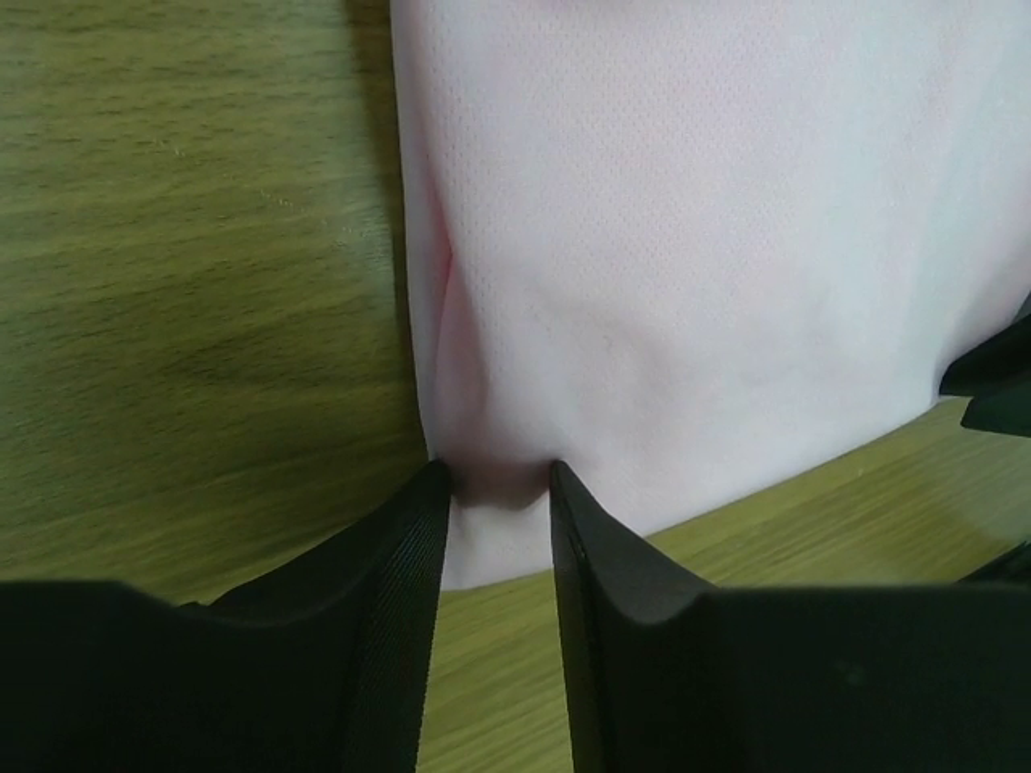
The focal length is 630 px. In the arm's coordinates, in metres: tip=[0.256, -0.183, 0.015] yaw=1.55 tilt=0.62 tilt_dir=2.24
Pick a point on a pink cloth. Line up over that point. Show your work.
Pink cloth: at (714, 232)
Where the gripper would land: (486, 454)
Error right in the image ≈ 0.066 m
Error up in the image ≈ 0.045 m
Image right, in the arm's axes = (cos(yaw), sin(yaw)) = (cos(1.55), sin(1.55)) = (0.021, 1.000)
Image up, in the arm's axes = (-sin(yaw), cos(yaw)) = (-1.000, 0.021)
Move = error right · image right + error up · image up = 0.066 · (0.021, 1.000) + 0.045 · (-1.000, 0.021) = (-0.044, 0.067) m
Goal = tip + move = (0.256, -0.183) + (-0.044, 0.067) = (0.212, -0.116) m
Length of the move = √((-0.044)² + 0.067²) = 0.080 m
Lined up to begin with (within 0.02 m)? 0.080 ≥ 0.02, so no
